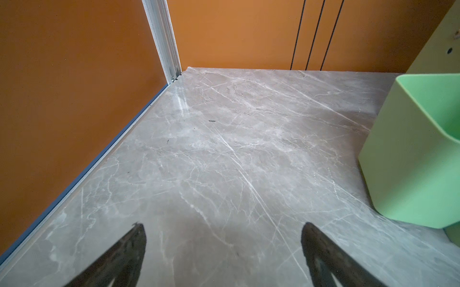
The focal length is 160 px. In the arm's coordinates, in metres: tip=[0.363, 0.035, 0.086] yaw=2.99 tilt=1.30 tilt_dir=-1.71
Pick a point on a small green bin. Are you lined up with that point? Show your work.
Small green bin: pixel (409, 154)
Where the gripper would land if lowered vertically: (228, 266)
Error right in the image ≈ 0.141 m
Error up in the image ≈ 0.047 m
Image right, in the arm's axes = (cos(yaw), sin(yaw)) = (cos(2.99), sin(2.99)) = (-0.989, 0.151)
Image up, in the arm's axes = (-sin(yaw), cos(yaw)) = (-0.151, -0.989)
Move = error right * image right + error up * image up = 0.141 * (-0.989, 0.151) + 0.047 * (-0.151, -0.989) = (-0.147, -0.025) m
New position = tip + move = (0.363, 0.035) + (-0.147, -0.025) = (0.216, 0.010) m
Distance to move = sqrt((-0.147)^2 + (-0.025)^2) = 0.149 m
Lined up (within 0.02 m)? 0.149 >= 0.02, so no
